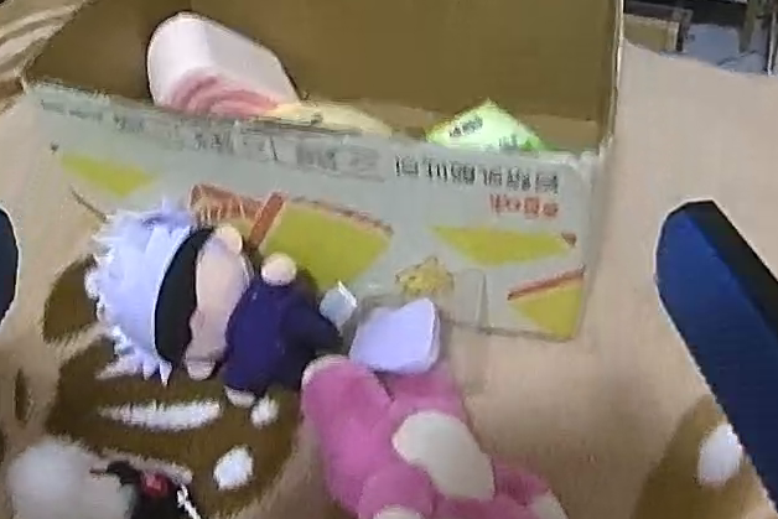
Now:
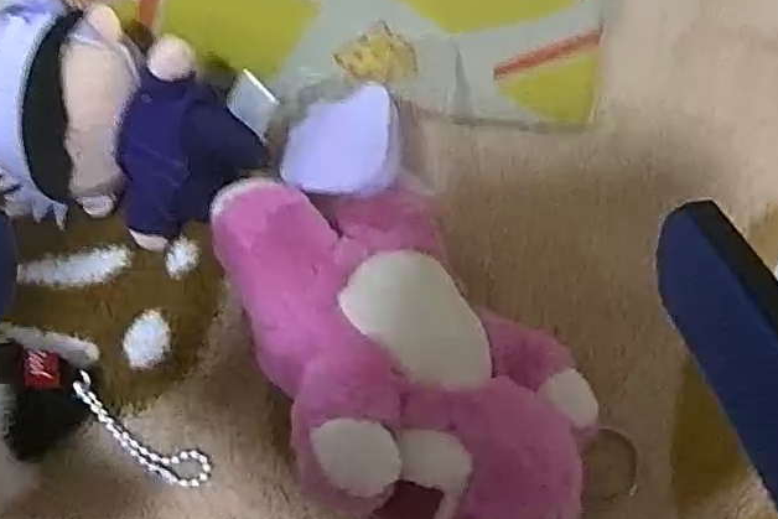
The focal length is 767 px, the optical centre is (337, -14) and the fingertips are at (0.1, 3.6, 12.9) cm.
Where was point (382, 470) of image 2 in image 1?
out of view
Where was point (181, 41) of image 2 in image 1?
[288, 258]
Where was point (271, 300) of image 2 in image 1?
[343, 437]
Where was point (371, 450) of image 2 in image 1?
out of view
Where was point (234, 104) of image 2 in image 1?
[324, 305]
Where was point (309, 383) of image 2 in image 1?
[369, 489]
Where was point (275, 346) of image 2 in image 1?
[342, 468]
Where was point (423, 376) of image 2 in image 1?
[448, 488]
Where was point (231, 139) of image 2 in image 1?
[316, 329]
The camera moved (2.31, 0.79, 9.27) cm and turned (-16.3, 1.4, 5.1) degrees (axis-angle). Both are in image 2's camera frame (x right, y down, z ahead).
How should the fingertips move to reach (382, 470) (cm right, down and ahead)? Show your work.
Same point in image 1: out of view, so can't triangulate
Depth ~ 13.3 cm
Right of the camera ~ 0.9 cm
Down from the camera ~ 9.8 cm
From the fingertips = (right, down, depth) - fingertips = (0.9, 9.8, 13.3) - (0.1, 3.6, 12.9) = (0.8, 6.2, 0.4) cm
Between the fingers? no
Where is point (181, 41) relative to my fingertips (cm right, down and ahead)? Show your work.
Same point in image 1: (288, 258)
Lens distortion: small
Corrected for the turn = (288, 258) rotated by (16.3, -1.4, -5.1) degrees = (286, 34)
Parallax in x = 286 - 181 = 105 px
Pixels from centre = 286 - 337 = -51 px
Depth = (focal length * move right - pixels from centre * move ahead) / parallax = (767 * 2.31 - (-51) * 9.27) / 105 = (1771.77 - (-472.77)) / 105 = 2244.54 / 105 = 21.4 cm
Right of the camera = (x - centre x) * depth / focal length = (181 - 337) * 21.4 / 767 = -4.4 cm
Down from the camera = (y - centre y) * depth / focal length = (41 - (-14)) * 21.4 / 767 = 1.5 cm
From the fingertips = (right, down, depth) - fingertips = (-4.4, 1.5, 21.4) - (0.1, 3.6, 12.9) = (-4.5, -2.1, 8.5) cm
Between the fingers? no
